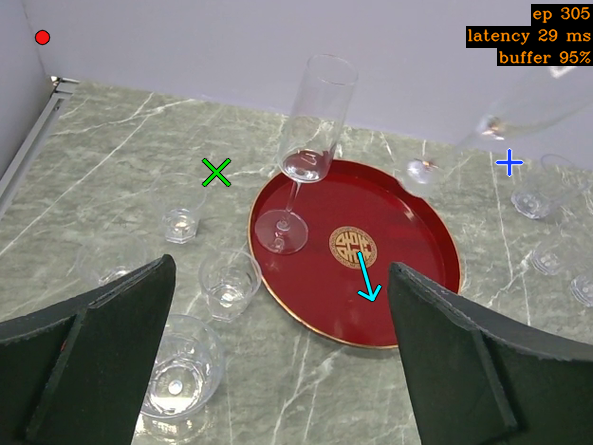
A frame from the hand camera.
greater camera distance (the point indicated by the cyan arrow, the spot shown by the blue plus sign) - The spot shown by the blue plus sign.
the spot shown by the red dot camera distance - 0.564 meters.
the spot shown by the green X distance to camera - 0.554 meters.
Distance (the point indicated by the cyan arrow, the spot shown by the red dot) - 0.628 meters.
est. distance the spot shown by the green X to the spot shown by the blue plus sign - 0.587 meters.
